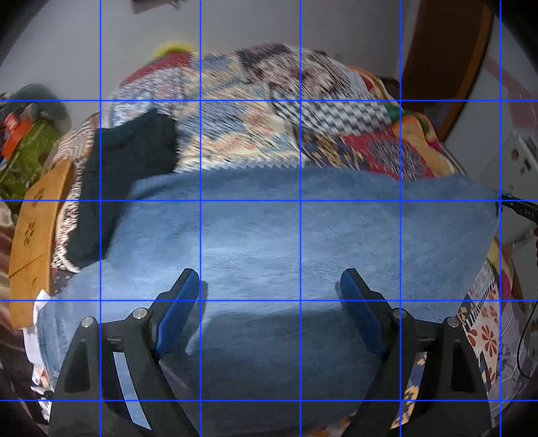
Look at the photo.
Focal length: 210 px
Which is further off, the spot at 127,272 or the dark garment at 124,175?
The dark garment at 124,175
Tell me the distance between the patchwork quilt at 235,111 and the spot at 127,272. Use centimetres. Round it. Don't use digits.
Twenty-five centimetres
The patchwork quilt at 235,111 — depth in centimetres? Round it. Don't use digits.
Twenty-seven centimetres
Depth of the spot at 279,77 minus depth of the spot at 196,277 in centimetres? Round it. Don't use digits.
Twenty-nine centimetres
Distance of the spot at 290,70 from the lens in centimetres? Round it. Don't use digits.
Forty centimetres
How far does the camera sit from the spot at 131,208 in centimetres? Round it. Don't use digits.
Seventeen centimetres
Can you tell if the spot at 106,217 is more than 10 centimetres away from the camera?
Yep
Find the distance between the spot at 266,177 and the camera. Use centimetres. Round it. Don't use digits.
Nineteen centimetres
